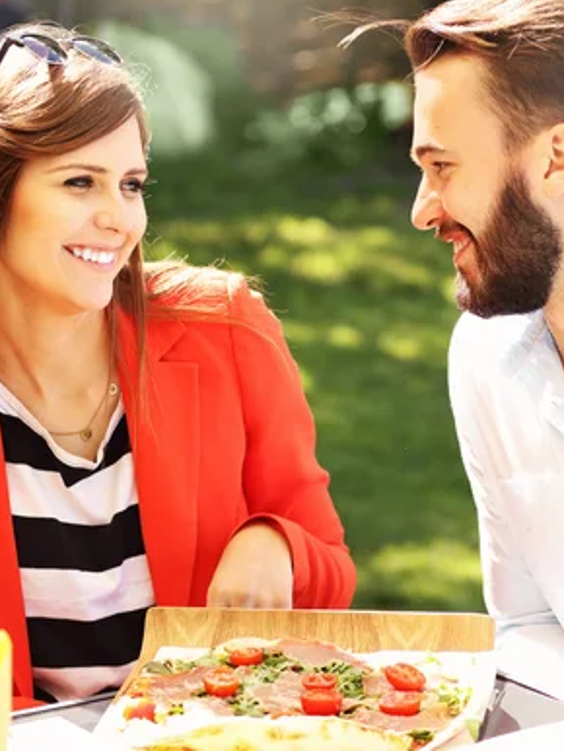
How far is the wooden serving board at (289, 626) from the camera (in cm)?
192.8
